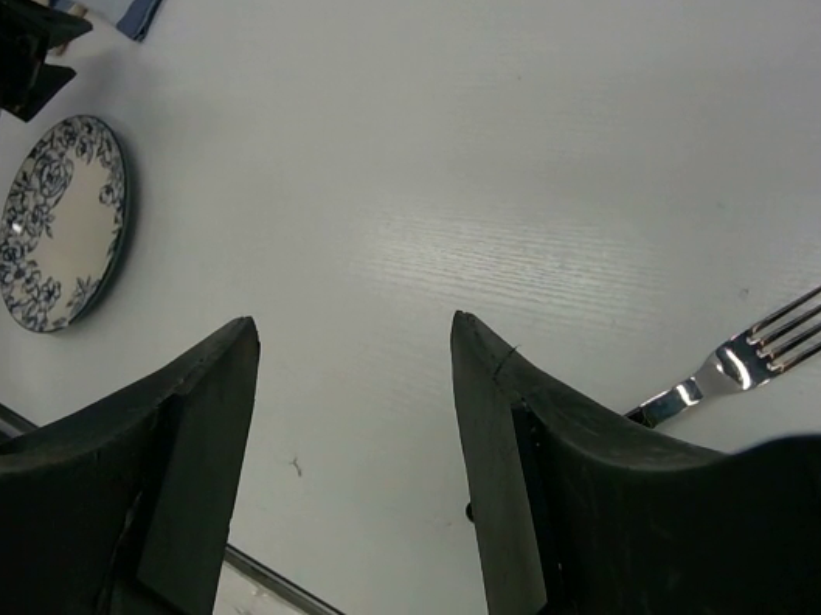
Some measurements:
(1) Distance between end-effector fingertips and the steel fork (m)?
Solution: Approx. 0.225 m.
